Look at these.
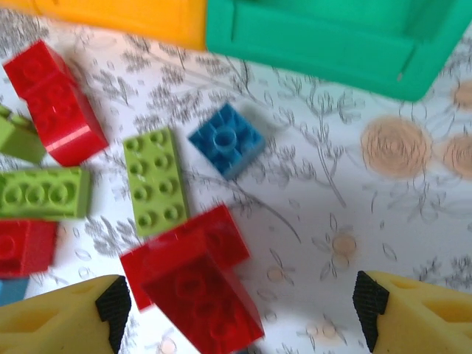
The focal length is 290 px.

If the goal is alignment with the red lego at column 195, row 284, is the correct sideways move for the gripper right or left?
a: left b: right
a
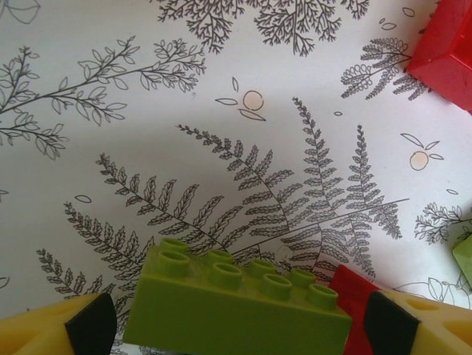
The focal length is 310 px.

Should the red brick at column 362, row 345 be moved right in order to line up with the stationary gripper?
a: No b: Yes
a
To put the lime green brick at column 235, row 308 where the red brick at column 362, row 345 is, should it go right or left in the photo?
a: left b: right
b
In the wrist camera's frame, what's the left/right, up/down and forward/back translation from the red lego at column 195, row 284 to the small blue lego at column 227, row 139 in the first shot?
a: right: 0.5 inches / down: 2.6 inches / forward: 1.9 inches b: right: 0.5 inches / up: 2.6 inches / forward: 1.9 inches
b
